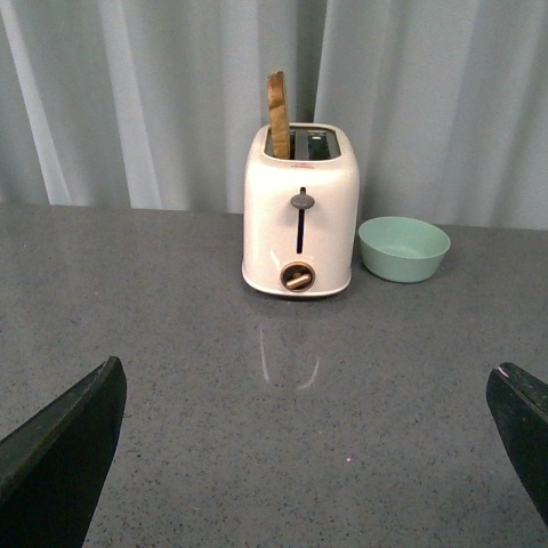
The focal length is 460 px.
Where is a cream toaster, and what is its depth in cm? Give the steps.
Location: (301, 199)
Edges: (244, 207), (356, 212)
Size in pixels = sqrt((356 - 244)^2 + (212 - 207)^2) = 112 px
Real size: about 12.3 cm
Distance from the camera = focal length * real size / size in pixels = 460 * 12.3 / 112 = 50.5 cm
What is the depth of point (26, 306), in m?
0.547
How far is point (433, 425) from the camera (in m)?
0.398
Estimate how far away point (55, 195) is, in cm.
78.7
